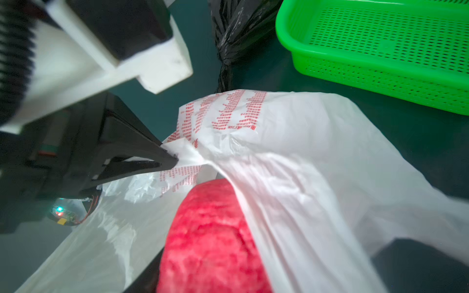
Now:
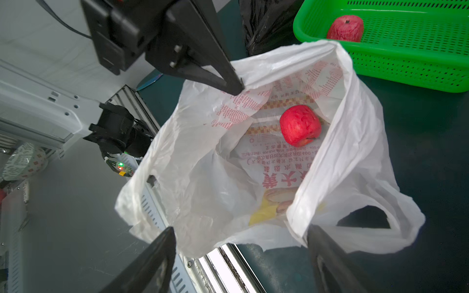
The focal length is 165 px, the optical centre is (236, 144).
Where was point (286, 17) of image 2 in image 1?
[267, 9]
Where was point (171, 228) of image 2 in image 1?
moved
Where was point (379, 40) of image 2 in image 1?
[379, 42]
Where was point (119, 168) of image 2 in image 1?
[58, 214]
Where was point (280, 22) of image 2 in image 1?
[259, 15]
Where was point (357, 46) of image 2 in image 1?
[359, 57]
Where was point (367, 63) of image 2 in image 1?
[370, 78]
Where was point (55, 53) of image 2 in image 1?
out of view
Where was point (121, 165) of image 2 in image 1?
[60, 210]
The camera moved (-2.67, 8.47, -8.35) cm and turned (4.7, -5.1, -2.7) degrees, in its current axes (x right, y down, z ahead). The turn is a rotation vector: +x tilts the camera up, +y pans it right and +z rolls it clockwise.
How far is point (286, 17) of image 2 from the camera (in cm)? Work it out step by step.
In image 1: (267, 9)
Lens distortion: small, but non-square pixels can throw off triangulation
Depth ≈ 41.4 cm
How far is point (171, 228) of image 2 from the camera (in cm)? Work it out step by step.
In image 1: it moved, so can't triangulate
Depth ≈ 9.7 cm
